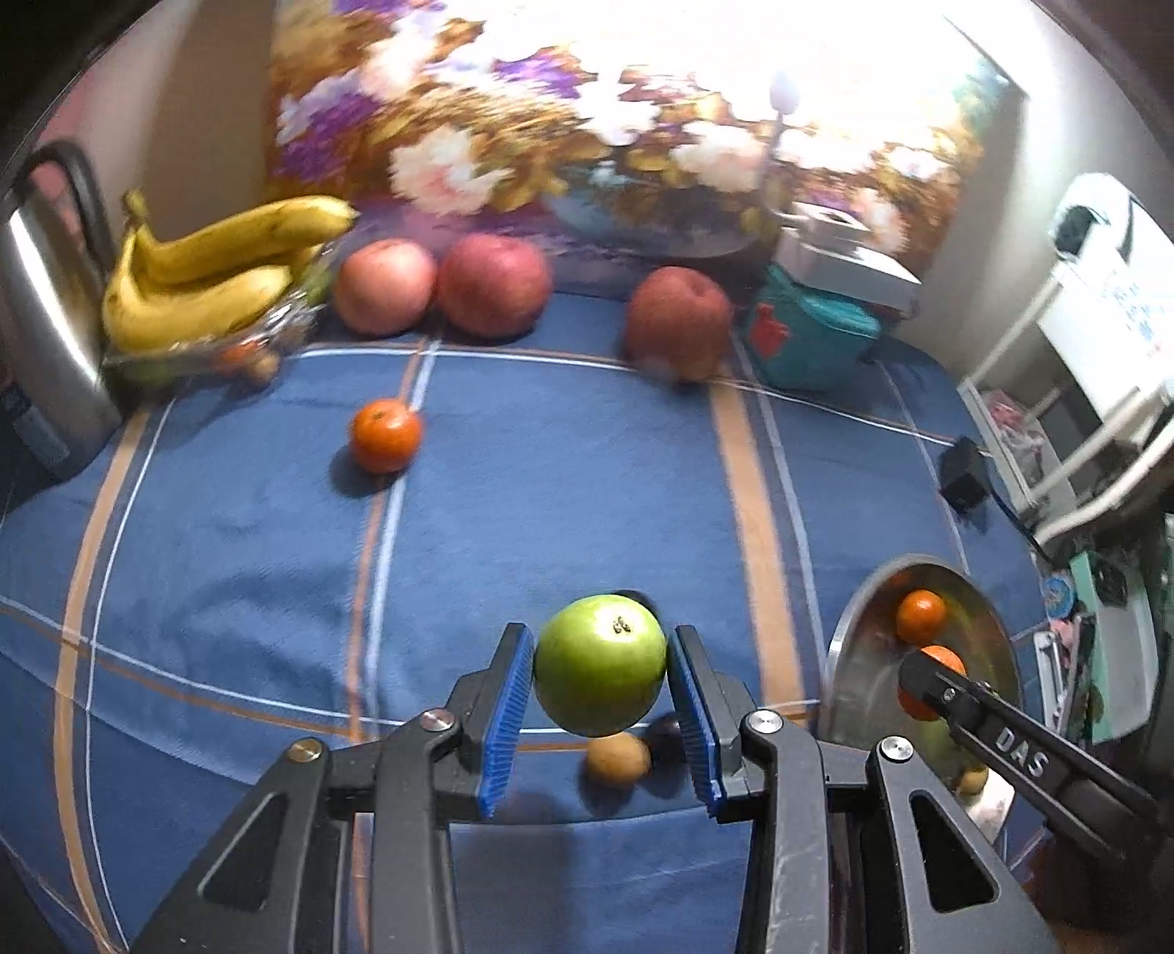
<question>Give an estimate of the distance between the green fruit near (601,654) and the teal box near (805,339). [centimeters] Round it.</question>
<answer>approx. 29 cm</answer>
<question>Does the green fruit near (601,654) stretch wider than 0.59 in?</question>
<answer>yes</answer>
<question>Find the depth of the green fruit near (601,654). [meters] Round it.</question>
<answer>approx. 0.11 m</answer>
